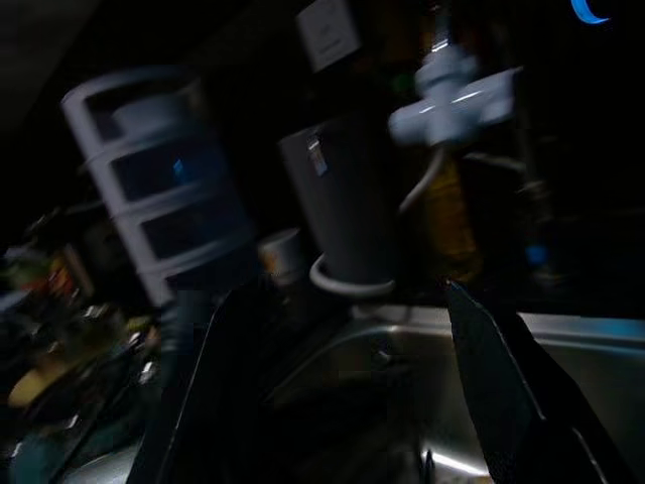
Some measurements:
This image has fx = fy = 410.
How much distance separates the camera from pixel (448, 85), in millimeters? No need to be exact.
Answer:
281 mm
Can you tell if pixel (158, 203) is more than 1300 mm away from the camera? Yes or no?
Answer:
no
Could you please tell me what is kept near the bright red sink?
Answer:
The sink is actually silver-coloured metal rather than red, and a dark cylinder stands near it.
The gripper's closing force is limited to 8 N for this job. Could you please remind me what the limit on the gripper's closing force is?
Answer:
The gripper's closing force is limited to 8 N.
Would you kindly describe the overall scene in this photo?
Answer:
This is a dim, blurry and tilted view of a sink area. A pale tiered unit and a dark cylinder stand towards the back, with a white fitting at the upper right. A jumble of items is visible on the left, and dark gripper fingers reach in from the bottom.
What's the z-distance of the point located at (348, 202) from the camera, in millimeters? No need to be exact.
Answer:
505 mm
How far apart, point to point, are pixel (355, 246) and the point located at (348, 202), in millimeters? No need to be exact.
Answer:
58 mm
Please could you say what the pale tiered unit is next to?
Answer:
It is next to a dark, upright cylinder, which stands to its right.
